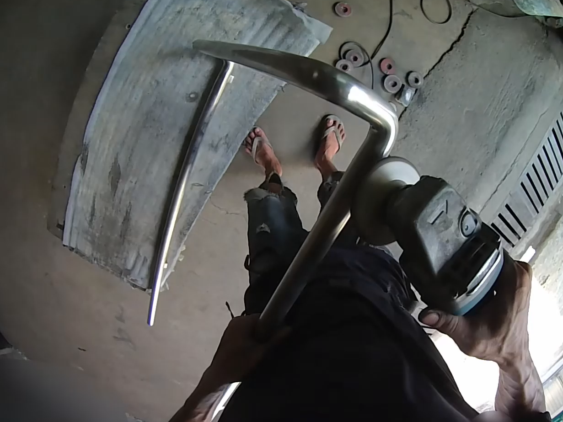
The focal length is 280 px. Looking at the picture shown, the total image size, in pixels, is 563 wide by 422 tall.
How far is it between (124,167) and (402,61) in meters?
1.17

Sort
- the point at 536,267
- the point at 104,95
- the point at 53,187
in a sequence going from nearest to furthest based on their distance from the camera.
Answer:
the point at 104,95 < the point at 53,187 < the point at 536,267

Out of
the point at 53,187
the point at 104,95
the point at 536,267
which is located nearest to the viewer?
the point at 104,95

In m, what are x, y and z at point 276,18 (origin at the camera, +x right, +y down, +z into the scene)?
(-0.017, -0.406, 0.488)

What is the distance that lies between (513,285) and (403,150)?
3.897 feet

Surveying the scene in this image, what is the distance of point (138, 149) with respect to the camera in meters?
0.60

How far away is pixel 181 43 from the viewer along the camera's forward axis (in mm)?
503

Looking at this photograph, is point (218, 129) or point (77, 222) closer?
point (218, 129)

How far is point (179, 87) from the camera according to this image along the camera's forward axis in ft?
1.79

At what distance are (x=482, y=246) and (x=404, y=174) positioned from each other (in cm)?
8.6

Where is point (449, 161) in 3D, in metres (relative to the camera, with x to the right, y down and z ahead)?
(0.823, -0.270, 1.199)

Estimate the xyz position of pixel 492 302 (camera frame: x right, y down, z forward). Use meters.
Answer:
(0.165, 0.067, 0.166)

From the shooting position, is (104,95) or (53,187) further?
(53,187)

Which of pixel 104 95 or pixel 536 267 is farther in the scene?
pixel 536 267

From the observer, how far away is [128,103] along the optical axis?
1.812 ft

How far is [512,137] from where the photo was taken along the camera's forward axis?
1093mm

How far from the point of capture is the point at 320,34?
1.501 feet

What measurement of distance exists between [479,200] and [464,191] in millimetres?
135

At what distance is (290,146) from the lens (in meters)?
1.26

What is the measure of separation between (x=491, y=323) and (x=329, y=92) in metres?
0.21

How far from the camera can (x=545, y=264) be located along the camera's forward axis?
1.74m

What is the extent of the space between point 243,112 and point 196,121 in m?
0.10

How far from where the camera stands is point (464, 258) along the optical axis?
0.515 ft
